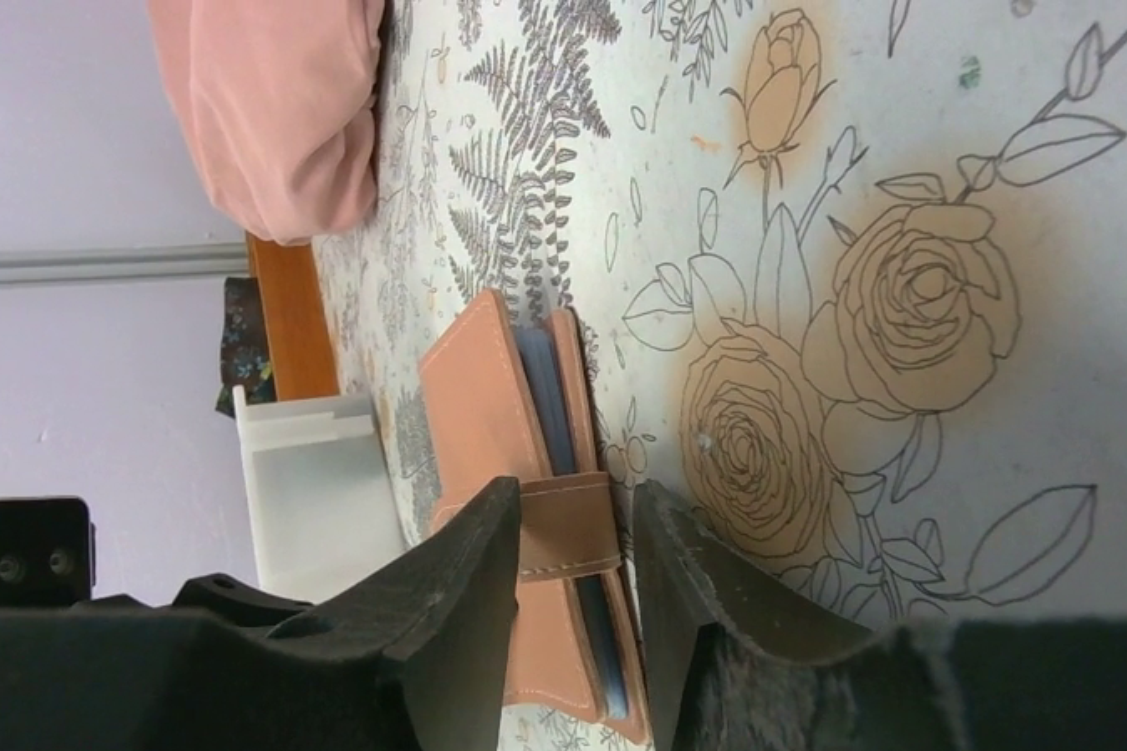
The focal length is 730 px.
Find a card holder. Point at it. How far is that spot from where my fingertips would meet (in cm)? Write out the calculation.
Where the fingertips would meet: pixel (576, 498), depth ≈ 14.9 cm
Card holder: pixel (487, 434), depth ≈ 19.0 cm
Ahead = object depth − fingertip depth = 19.0 − 14.9 = 4.1 cm
Right of the fingertips ≈ -2.4 cm
Down from the fingertips ≈ -1.2 cm
Straight-line distance = √(ahead² + right² + down²) = √(4.1² + (-2.4)² + (-1.2)²) = 4.9 cm
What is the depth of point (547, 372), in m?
0.178
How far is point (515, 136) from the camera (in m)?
0.195
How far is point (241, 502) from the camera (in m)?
0.806
